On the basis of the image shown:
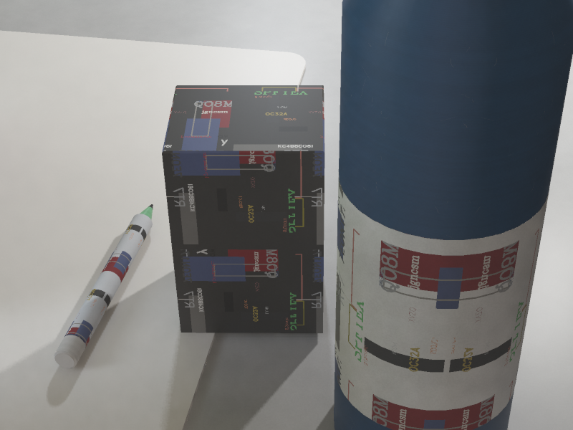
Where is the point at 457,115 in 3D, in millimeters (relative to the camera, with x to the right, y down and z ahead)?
(61, -35, 365)

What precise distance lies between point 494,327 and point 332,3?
1.748 feet

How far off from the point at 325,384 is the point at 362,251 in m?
0.146

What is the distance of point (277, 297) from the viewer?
1.836ft

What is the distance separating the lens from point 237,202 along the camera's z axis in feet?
1.709

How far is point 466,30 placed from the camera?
0.350 m

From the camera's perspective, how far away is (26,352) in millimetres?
568

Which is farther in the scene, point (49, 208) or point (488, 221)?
point (49, 208)

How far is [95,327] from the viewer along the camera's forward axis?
1.883 ft

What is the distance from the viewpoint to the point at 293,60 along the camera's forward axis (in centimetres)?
82.4

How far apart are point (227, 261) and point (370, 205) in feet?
0.508

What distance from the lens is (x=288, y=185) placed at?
0.514 meters

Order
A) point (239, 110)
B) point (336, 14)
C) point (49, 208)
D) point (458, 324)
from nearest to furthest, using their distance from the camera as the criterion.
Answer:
point (458, 324)
point (239, 110)
point (49, 208)
point (336, 14)

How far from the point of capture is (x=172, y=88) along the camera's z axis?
79.2cm

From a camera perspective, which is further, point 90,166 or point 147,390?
point 90,166

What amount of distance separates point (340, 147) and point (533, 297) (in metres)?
0.232

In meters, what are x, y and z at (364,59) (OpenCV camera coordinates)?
(0.028, -0.057, 0.373)

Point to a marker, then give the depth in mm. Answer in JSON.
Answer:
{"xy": [103, 290], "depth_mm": 589}
